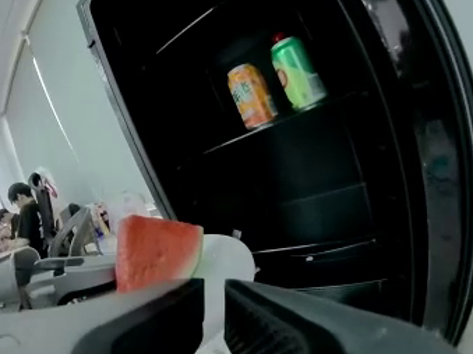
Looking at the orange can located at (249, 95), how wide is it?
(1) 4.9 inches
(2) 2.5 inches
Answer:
2
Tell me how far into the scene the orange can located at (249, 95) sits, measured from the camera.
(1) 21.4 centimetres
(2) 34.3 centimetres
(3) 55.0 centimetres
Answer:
2
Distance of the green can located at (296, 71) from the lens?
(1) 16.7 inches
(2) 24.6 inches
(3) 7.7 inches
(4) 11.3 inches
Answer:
4
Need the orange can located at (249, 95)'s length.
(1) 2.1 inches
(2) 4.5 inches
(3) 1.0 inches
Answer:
2
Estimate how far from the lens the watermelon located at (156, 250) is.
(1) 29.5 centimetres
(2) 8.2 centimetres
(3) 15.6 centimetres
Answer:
3
